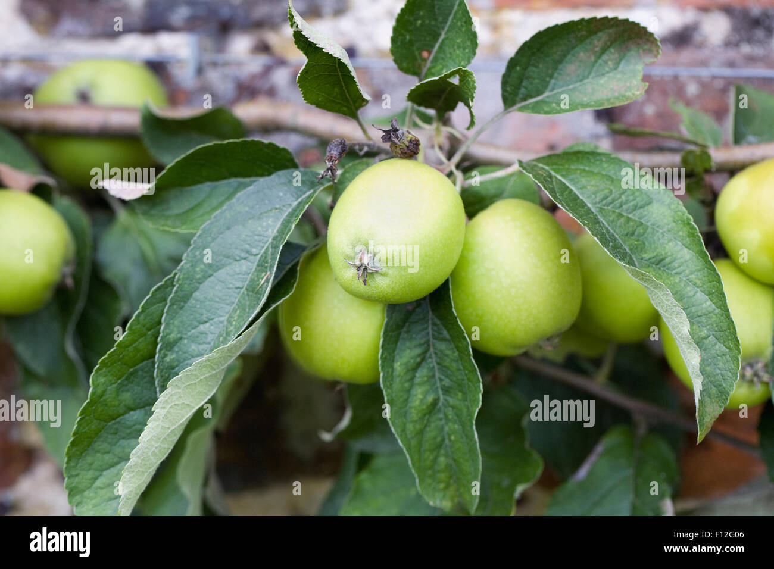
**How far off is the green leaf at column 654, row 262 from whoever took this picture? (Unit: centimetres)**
34.4 cm.

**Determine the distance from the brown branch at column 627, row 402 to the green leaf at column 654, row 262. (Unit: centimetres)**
16.1 cm.

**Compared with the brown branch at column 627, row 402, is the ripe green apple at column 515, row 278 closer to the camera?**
Yes.

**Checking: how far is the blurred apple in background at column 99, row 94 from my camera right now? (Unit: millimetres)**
536 mm.

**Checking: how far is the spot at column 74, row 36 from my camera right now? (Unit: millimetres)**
589 mm.

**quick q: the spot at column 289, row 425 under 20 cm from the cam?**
No.

